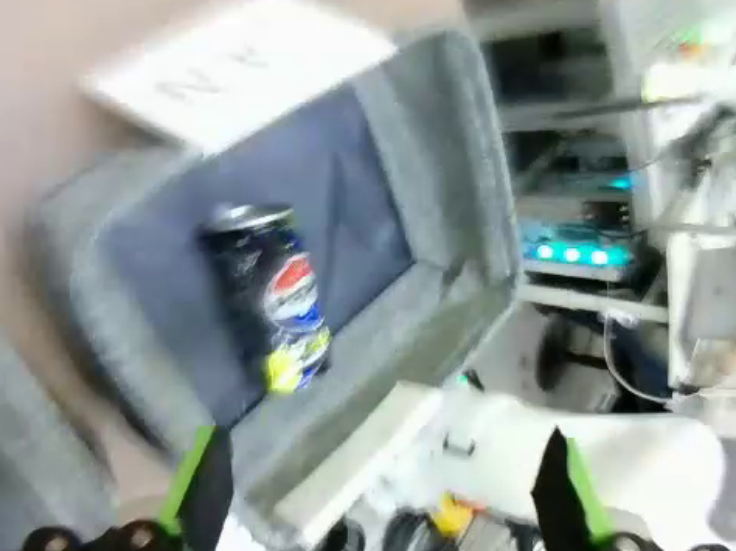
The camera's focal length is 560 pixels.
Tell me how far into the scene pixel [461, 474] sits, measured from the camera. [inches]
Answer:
20.4 inches.
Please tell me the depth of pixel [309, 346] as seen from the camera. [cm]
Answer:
33.7 centimetres.
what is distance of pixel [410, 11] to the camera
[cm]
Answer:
43.5 centimetres.
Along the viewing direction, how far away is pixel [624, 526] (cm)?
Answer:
9.9 centimetres.
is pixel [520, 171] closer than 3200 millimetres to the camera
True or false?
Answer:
True.
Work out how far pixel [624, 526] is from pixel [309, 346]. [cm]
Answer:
25.4 centimetres.
